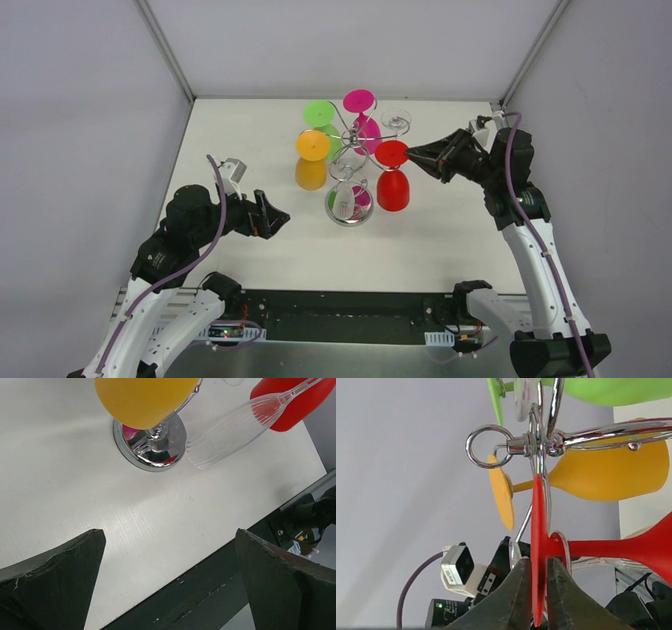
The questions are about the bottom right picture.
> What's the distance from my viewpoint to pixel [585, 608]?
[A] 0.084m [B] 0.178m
A
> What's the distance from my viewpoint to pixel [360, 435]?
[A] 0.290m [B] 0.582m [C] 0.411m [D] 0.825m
D
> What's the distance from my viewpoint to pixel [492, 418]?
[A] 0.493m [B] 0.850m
B
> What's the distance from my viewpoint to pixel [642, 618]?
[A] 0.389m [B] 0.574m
B
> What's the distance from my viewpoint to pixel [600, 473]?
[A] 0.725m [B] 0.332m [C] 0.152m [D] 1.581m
B
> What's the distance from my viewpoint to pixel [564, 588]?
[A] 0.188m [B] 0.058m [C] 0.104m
C
